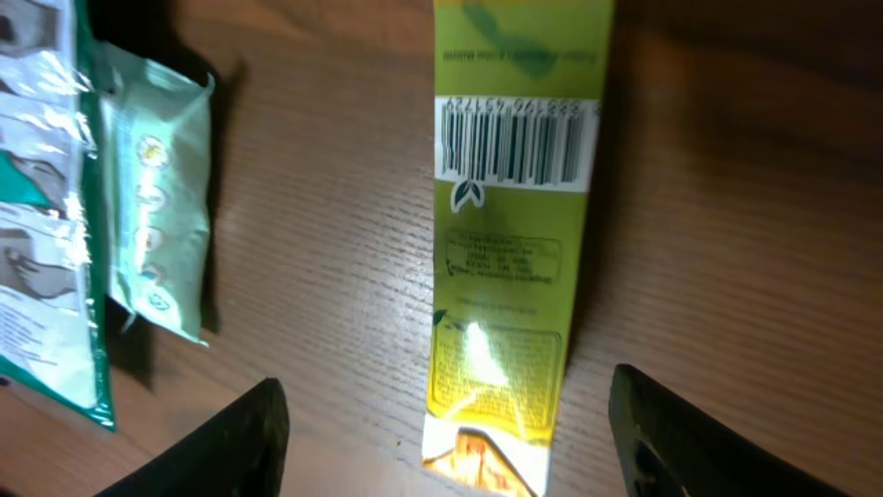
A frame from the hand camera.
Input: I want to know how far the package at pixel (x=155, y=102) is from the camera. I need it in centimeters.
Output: I'd say 17.1 cm.
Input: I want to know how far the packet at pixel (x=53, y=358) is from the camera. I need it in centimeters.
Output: I'd say 22.3 cm.
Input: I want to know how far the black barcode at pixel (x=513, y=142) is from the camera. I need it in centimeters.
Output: I'd say 12.1 cm.
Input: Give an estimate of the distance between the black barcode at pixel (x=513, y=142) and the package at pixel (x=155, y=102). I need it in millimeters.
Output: roughly 142 mm
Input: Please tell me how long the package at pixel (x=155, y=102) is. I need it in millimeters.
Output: Around 115 mm long.
